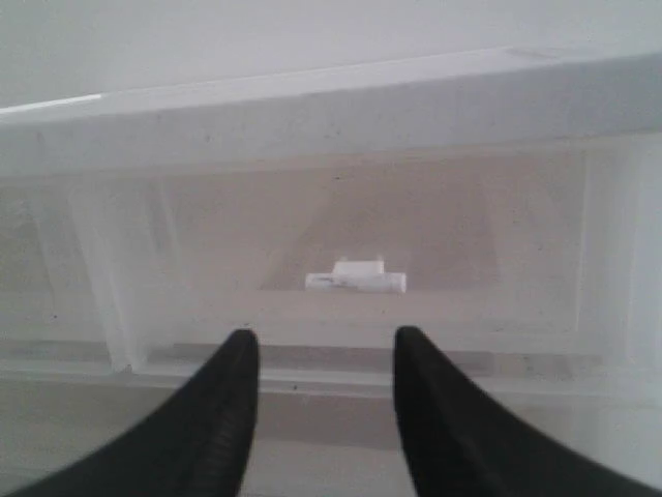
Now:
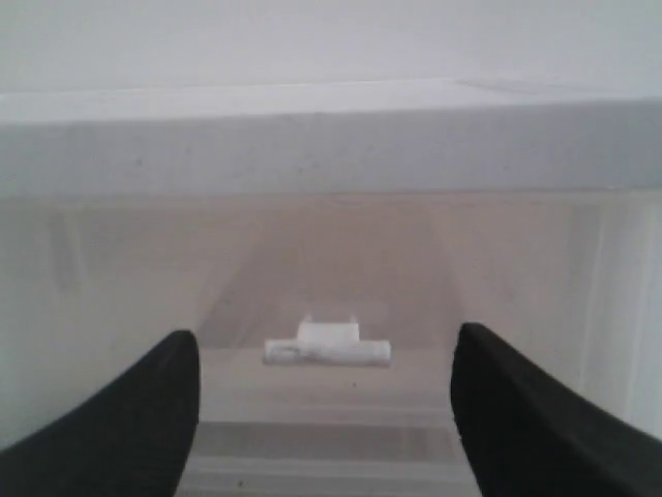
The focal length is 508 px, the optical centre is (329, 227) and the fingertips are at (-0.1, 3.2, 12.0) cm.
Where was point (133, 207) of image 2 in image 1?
[205, 173]
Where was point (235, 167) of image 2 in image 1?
[277, 136]
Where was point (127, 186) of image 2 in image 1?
[199, 156]
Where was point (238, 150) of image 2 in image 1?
[279, 123]
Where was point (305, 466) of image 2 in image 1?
[348, 378]
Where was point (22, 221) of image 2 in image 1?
[125, 187]
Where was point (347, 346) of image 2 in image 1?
[372, 277]
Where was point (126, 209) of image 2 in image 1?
[200, 175]
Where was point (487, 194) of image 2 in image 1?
[481, 146]
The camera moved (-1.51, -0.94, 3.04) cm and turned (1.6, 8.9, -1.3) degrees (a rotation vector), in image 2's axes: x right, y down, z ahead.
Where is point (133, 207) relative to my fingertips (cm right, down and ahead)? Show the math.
Match in image 1: (205, 173)
Lens distortion: small
Without the rotation = (205, 173) rotated by (-1.6, -8.9, 1.3) degrees = (119, 181)
Parallax in y = 181 - 207 = -26 px
Pixels from centre = 181 - 227 = -46 px
Depth = (focal length * move down - pixels from centre * move ahead) / parallax = (508 * (-0.94) - (-46) * 3.04) / (-26) = (-477.52 - (-139.84)) / (-26) = -337.68 / (-26) = 13.0 cm
Right of the camera = (x - centre x) * depth / focal length = (133 - 329) * 13.0 / 508 = -5.0 cm
Down from the camera = (y - centre y) * depth / focal length = (207 - 227) * 13.0 / 508 = -0.5 cm
Offset = (right, down, depth) - fingertips = (-5.0, -0.5, 13.0) - (-0.1, 3.2, 12.0) = (-4.9, -3.7, 1.0) cm
Between the fingers? no
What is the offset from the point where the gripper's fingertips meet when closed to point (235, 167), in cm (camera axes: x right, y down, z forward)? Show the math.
Match in image 1: (277, 136)
Lens distortion: small
Without the rotation = (277, 136) rotated by (-1.6, -8.9, 1.3) degrees = (198, 146)
Parallax in x = 198 - 235 = -37 px
Pixels from centre = 198 - 329 = -131 px
Depth = (focal length * move right - pixels from centre * move ahead) / parallax = (508 * (-1.51) - (-131) * 3.04) / (-37) = (-767.08 - (-398.24)) / (-37) = -368.84 / (-37) = 10.0 cm
Right of the camera = (x - centre x) * depth / focal length = (235 - 329) * 10.0 / 508 = -1.9 cm
Down from the camera = (y - centre y) * depth / focal length = (167 - 227) * 10.0 / 508 = -1.2 cm
Offset = (right, down, depth) - fingertips = (-1.9, -1.2, 10.0) - (-0.1, 3.2, 12.0) = (-1.8, -4.4, -2.0) cm
Between the fingers? no
